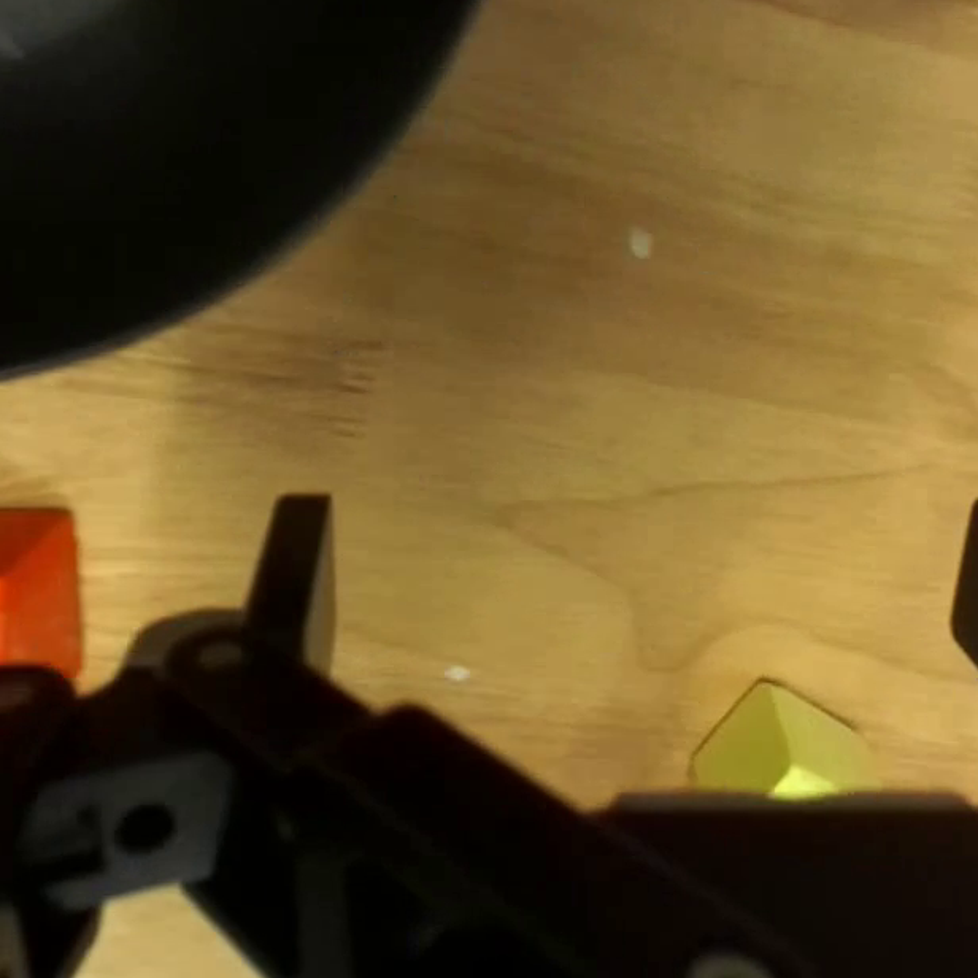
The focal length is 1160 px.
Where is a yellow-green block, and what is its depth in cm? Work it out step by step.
Position in the image: (780, 751)
Edges: (712, 732), (866, 751)
Size in the image = sqrt((866 - 712)^2 + (751 - 732)^2) = 155 px
Physical size ≈ 3.7 cm
Distance = focal length * physical size / size in the image = 1160 * 3.7 / 155 = 27.7 cm
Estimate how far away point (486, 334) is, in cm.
23.8
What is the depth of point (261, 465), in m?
0.243
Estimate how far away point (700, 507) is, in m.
0.261
